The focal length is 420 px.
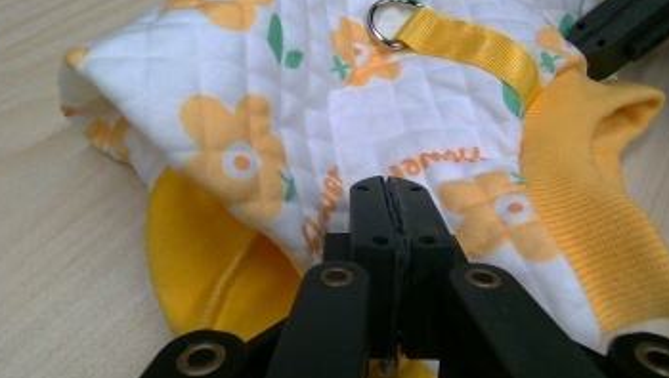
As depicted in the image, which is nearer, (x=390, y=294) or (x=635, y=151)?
(x=390, y=294)

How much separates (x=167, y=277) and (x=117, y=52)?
49 mm

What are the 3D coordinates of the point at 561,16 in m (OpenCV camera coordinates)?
(0.097, -0.074, 0.174)

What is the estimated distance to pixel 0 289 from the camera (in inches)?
4.33

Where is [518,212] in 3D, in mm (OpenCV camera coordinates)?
(42, 5, 93)

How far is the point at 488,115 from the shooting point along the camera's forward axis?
0.367 ft

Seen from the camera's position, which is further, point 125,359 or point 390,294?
point 125,359

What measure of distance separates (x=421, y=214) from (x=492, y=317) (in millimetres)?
30

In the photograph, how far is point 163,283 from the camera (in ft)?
0.309

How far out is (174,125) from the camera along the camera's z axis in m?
0.084

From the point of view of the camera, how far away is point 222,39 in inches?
3.73

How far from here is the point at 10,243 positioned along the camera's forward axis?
0.117 metres

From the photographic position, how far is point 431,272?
0.076 m

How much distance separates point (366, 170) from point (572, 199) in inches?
2.05

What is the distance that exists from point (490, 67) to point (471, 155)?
3.3 centimetres

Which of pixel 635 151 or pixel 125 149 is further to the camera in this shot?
pixel 635 151

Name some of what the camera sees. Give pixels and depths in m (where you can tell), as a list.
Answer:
- metal ring (394, 10)
- yellow strap (465, 44): 0.128 m

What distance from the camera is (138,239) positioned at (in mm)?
122
